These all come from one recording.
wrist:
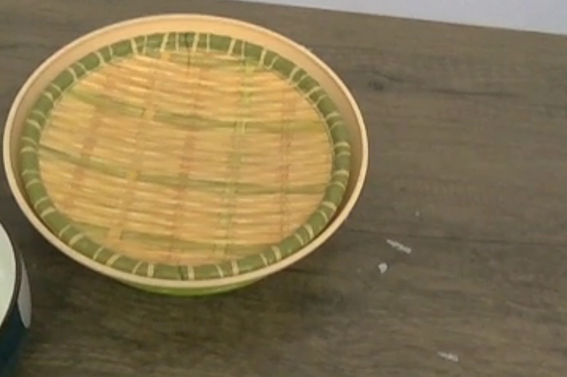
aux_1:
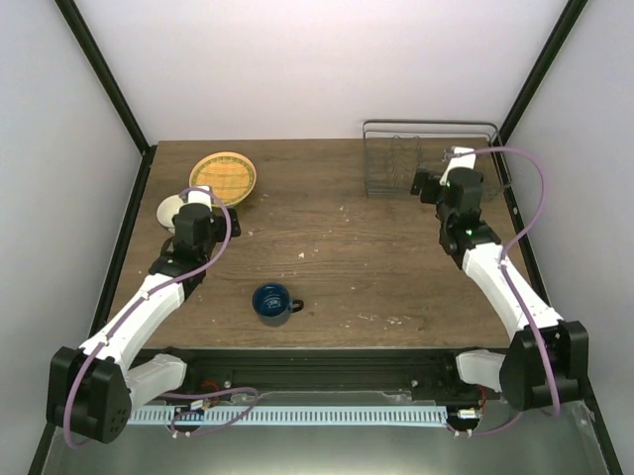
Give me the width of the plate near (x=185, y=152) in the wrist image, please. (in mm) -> 193
